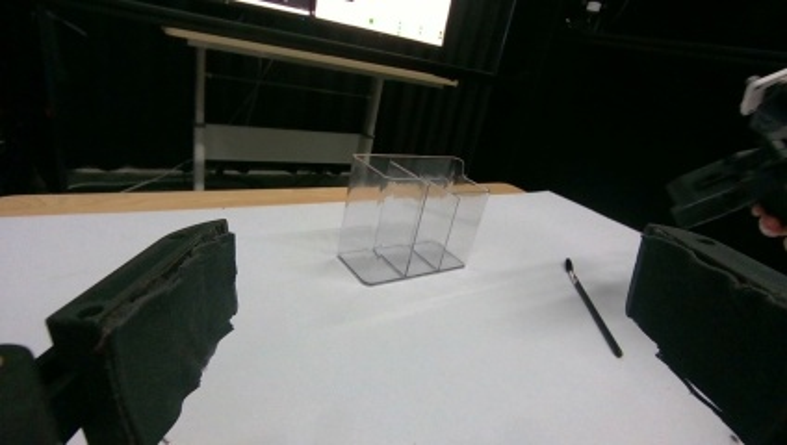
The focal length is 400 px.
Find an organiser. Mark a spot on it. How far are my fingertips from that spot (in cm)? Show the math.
Where the fingertips would meet: at (428, 249), depth ≈ 11.4 cm
Organiser: at (414, 208), depth ≈ 34.3 cm
Ahead = object depth − fingertip depth = 34.3 − 11.4 = 22.9 cm
Right of the fingertips ≈ 0.8 cm
Down from the fingertips ≈ -2.0 cm
Straight-line distance = √(ahead² + right² + down²) = √(22.9² + 0.8² + (-2.0)²) = 23.0 cm
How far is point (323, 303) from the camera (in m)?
0.32
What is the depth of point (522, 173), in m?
1.61
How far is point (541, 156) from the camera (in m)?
1.53
